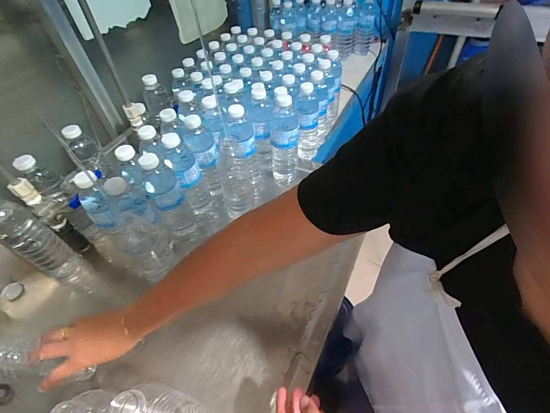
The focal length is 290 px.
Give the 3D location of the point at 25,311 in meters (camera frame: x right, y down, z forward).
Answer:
(-0.498, 0.210, 0.579)

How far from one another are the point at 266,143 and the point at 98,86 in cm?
40.5

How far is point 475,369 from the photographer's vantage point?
0.198 m

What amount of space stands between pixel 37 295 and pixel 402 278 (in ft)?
2.288

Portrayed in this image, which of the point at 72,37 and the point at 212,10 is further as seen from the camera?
the point at 212,10

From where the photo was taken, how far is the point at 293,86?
730mm

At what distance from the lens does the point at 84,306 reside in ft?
2.122

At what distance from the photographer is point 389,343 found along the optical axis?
0.317 meters

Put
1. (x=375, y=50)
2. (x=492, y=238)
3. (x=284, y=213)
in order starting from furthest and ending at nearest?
(x=375, y=50), (x=284, y=213), (x=492, y=238)

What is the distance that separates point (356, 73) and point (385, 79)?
6.64 inches

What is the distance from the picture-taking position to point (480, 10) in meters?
1.038

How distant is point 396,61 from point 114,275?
1332mm

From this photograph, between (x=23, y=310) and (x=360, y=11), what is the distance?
134.5cm

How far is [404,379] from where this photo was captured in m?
0.294

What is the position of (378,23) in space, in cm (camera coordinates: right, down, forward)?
(40.6, -71.9, 114.1)

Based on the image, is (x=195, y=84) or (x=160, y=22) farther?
(x=160, y=22)

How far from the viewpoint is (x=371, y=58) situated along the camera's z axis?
1226 millimetres

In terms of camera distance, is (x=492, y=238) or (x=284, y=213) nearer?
(x=492, y=238)

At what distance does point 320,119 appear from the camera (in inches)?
31.04

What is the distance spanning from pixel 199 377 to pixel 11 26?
0.909 m

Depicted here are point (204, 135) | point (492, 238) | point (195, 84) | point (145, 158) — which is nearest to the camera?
point (492, 238)

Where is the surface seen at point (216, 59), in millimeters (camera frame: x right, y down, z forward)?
(-166, -417, 827)

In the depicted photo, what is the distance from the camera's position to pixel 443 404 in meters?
0.232
